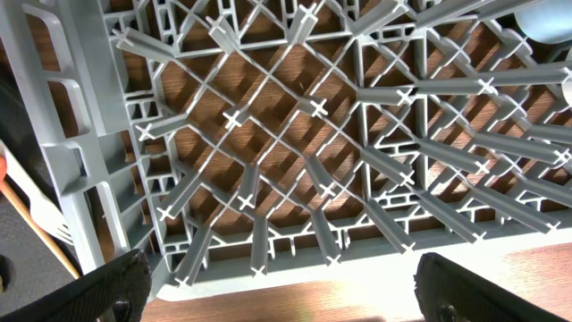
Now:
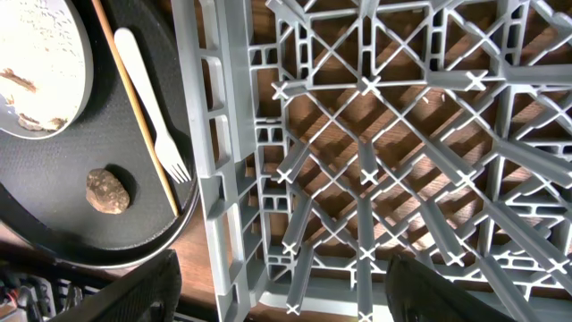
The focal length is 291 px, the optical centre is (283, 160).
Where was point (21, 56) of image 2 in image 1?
out of view
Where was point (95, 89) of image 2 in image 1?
out of view
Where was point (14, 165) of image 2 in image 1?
out of view
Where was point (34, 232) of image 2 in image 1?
out of view
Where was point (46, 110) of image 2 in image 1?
out of view
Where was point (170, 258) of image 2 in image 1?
on the gripper
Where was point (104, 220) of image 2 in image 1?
out of view
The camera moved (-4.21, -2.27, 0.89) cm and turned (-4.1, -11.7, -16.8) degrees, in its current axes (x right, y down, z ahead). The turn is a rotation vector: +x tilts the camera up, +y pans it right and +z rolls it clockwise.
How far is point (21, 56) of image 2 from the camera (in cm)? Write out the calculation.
Match in image 1: out of view, so can't triangulate
Estimated depth ≈ 31.4 cm
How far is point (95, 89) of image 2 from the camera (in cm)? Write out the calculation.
Match in image 1: out of view, so can't triangulate
Estimated depth ≈ 31.0 cm
